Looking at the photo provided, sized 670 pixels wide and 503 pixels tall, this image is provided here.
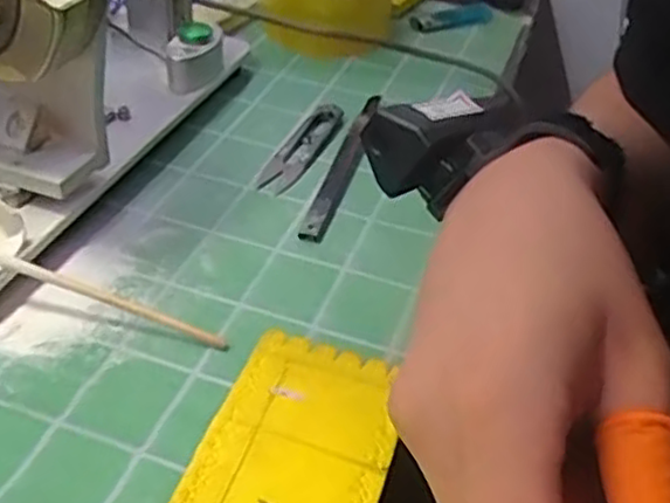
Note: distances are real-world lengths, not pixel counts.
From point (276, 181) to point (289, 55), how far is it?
0.530 ft

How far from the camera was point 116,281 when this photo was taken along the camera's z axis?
0.39 metres

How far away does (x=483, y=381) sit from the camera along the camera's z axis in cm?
19.8

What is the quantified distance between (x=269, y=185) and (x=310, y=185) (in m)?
0.02

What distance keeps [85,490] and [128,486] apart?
0.02 metres

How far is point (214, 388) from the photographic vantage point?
1.117ft

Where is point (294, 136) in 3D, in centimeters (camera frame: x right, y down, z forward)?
(-2.6, -7.3, 49.4)

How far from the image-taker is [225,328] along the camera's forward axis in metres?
0.36

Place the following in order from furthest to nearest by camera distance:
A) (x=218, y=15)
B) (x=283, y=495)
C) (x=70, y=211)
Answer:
1. (x=218, y=15)
2. (x=70, y=211)
3. (x=283, y=495)

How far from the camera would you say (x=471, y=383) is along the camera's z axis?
0.20 meters

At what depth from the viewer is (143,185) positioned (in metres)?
0.45

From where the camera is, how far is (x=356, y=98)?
20.78 inches

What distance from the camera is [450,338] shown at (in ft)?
0.71

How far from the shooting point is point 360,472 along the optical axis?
0.28 m

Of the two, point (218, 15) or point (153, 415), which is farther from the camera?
point (218, 15)

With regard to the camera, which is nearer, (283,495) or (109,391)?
(283,495)

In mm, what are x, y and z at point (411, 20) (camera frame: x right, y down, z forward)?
(62, -188, 637)

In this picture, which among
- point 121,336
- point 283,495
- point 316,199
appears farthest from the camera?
point 316,199

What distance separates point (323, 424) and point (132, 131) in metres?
0.25

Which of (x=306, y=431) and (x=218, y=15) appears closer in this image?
(x=306, y=431)

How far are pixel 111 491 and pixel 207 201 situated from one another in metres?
0.19

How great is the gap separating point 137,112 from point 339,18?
197mm

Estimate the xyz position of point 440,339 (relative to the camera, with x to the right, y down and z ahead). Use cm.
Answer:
(2.9, 2.5, 21.7)
